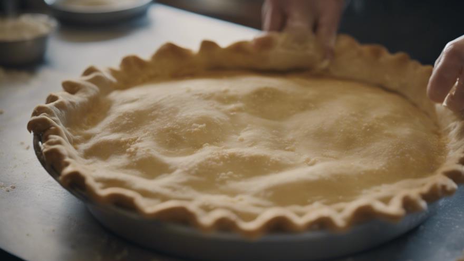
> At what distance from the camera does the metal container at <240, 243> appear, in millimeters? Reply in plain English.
Measured from the camera, the metal container at <240, 243> is 515 mm away.
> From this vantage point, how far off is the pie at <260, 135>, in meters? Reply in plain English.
In this image, the depth of the pie at <260, 135> is roughly 0.612 m.
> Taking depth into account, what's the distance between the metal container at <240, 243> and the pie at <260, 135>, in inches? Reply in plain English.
The actual distance between the metal container at <240, 243> and the pie at <260, 135> is close to 4.7 in.
